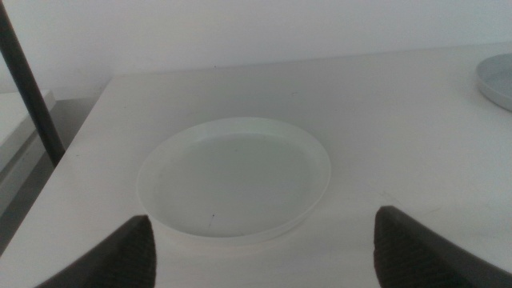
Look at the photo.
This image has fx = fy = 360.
finger-to-white bowl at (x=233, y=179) gap = 25 centimetres
